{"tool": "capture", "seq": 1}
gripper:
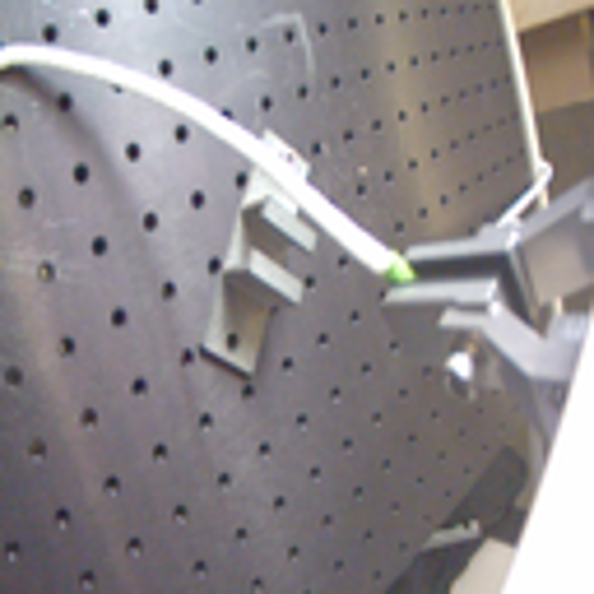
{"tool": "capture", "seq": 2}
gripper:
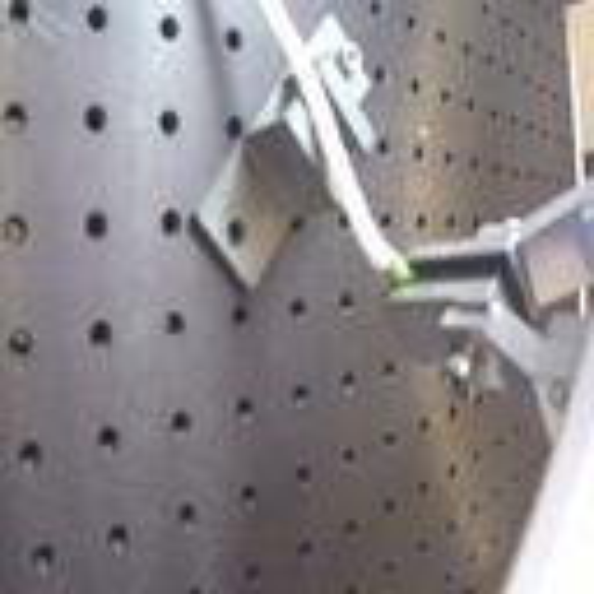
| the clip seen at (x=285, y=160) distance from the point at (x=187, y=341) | 2.2 inches |
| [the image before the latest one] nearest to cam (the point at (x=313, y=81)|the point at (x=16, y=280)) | the point at (x=16, y=280) |
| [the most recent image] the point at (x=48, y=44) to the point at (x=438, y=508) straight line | 9.3 inches |
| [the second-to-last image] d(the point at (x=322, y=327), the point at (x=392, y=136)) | 4.1 inches |
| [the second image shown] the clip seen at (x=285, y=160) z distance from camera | 6.2 inches |
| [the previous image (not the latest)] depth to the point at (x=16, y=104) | 6.8 inches |
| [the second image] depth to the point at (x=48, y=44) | 4.9 inches |
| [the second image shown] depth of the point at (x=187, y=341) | 6.2 inches |
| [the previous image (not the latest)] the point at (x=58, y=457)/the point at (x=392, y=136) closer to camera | the point at (x=58, y=457) |
